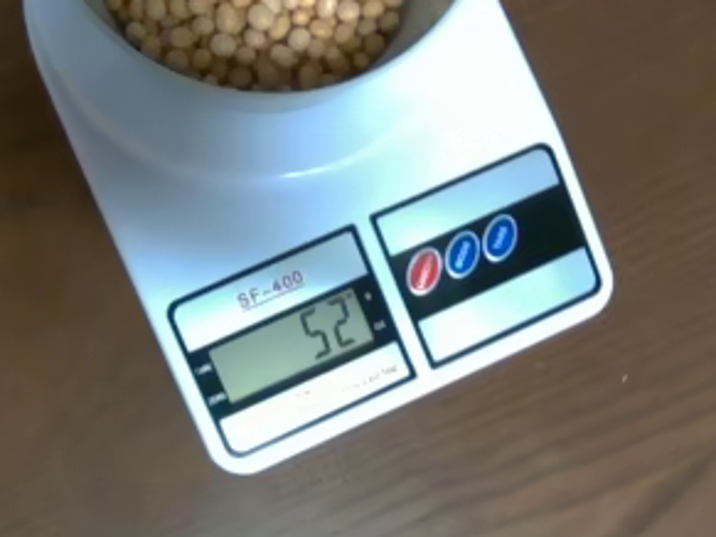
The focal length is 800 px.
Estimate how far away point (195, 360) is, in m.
0.257
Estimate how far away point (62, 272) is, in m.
0.275
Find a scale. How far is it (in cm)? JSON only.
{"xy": [355, 235], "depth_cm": 26.4}
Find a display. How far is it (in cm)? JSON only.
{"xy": [316, 333], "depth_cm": 26.3}
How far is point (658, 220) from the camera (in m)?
0.295
